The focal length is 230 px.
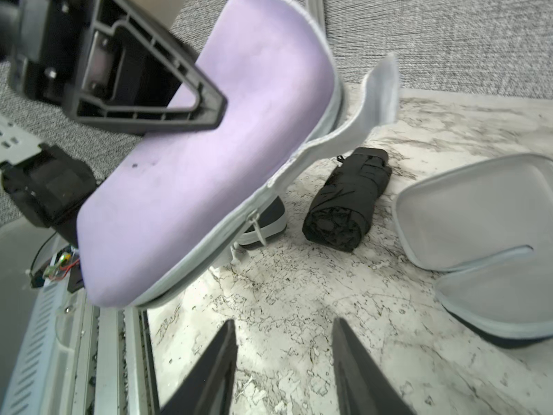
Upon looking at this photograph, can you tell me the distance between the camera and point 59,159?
34.0 cm

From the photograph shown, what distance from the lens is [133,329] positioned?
28.1 centimetres

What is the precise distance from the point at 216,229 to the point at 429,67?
687mm

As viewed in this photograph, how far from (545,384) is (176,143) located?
0.274 metres

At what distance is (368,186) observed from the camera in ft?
0.965

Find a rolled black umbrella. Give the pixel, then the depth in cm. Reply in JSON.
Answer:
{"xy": [348, 201], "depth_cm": 26.3}

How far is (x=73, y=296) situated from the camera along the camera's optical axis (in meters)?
0.348

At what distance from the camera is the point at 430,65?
54.9 cm

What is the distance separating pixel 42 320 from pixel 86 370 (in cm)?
13.6

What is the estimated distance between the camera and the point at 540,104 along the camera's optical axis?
0.398 metres

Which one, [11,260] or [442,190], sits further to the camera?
[11,260]

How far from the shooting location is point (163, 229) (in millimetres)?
115

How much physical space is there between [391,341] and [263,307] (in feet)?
0.411

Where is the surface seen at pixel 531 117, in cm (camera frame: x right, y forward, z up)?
(44.0, 37.9, 14.4)

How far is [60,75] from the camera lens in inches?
5.01

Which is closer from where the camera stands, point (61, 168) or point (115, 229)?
point (115, 229)

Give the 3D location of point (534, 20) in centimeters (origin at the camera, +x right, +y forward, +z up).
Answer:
(44.6, 37.5, 30.1)

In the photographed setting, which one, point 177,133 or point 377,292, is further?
point 377,292
